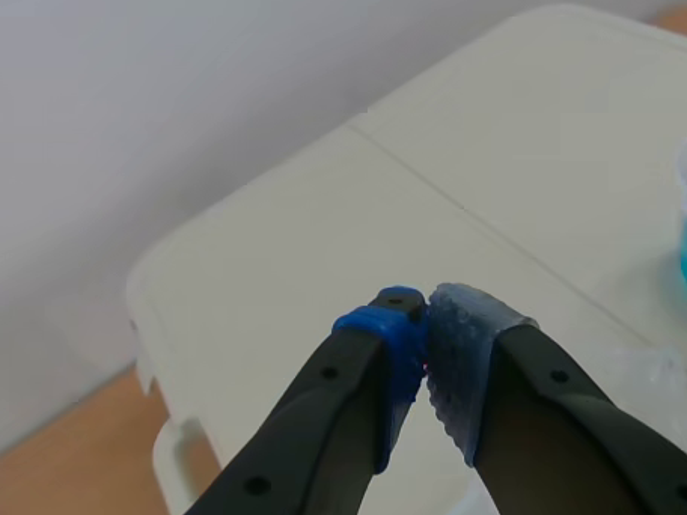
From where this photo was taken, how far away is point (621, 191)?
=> 0.422 m
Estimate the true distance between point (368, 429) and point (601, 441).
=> 0.039 m
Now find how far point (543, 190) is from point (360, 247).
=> 0.148 m
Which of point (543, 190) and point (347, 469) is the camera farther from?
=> point (543, 190)
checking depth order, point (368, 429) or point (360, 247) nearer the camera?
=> point (368, 429)
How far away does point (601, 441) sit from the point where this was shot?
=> 0.070 m
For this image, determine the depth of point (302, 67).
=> 0.714 m
